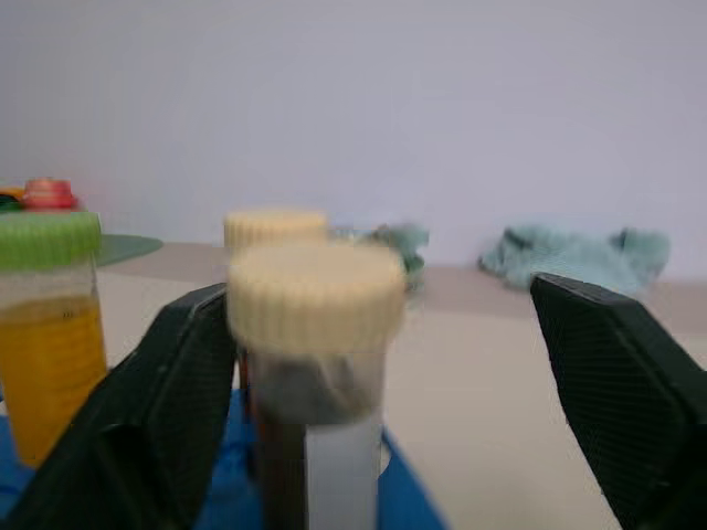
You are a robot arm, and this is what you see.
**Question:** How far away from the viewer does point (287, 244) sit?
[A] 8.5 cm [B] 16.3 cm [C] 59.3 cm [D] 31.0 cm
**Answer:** [A]

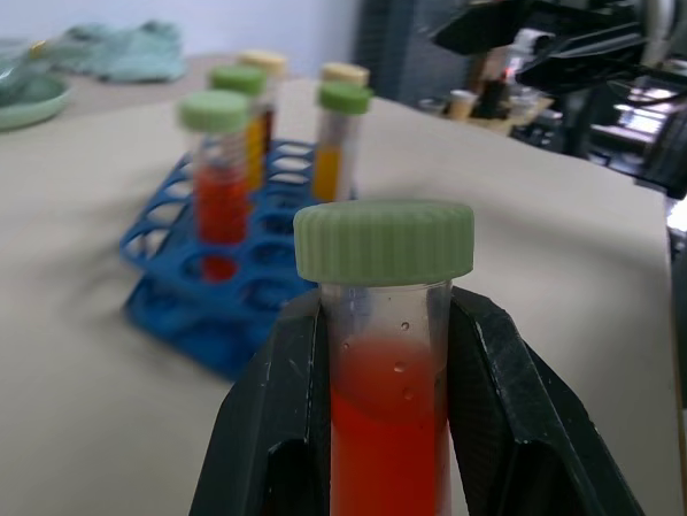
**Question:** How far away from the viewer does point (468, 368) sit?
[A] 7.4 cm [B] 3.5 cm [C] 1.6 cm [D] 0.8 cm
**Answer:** [A]

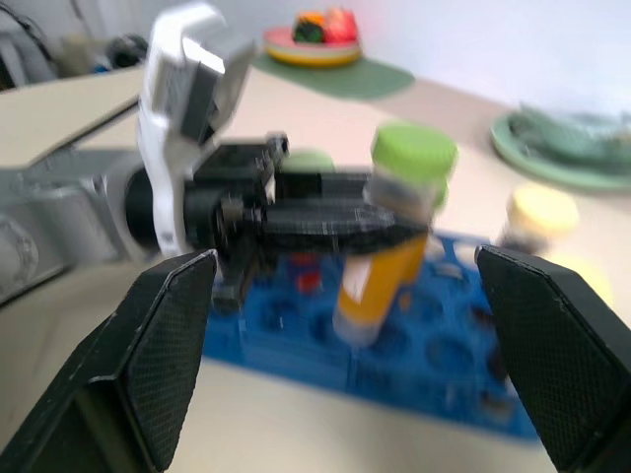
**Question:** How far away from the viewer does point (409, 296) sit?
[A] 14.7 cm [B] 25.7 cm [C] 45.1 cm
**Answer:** [B]

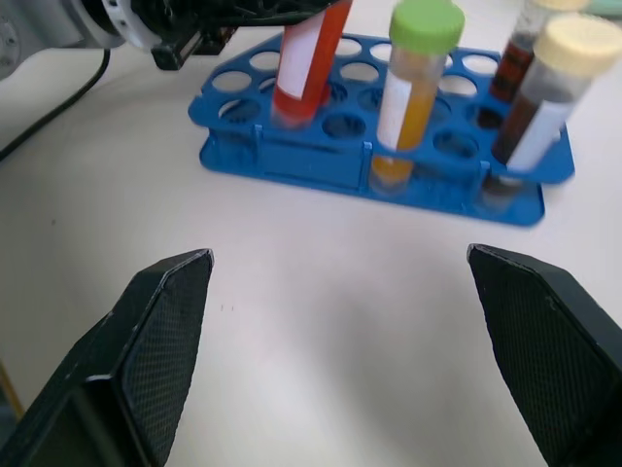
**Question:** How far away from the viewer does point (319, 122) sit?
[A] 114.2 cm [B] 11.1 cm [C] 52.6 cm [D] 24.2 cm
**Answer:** [D]

